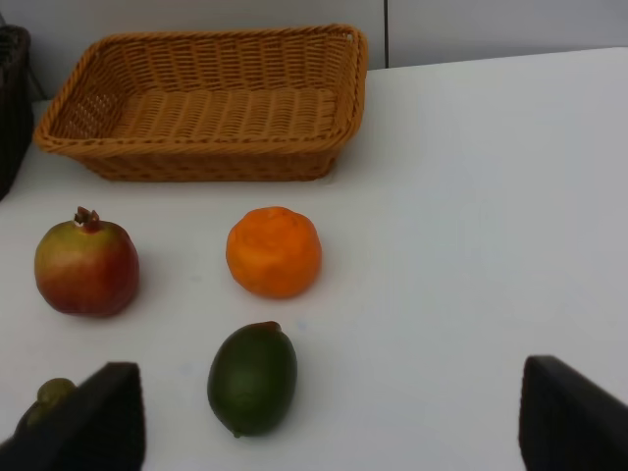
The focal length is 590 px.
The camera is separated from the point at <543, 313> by 0.43 m.
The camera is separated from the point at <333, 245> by 0.50 m.
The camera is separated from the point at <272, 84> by 0.66 m.
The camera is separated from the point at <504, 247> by 0.48 m.
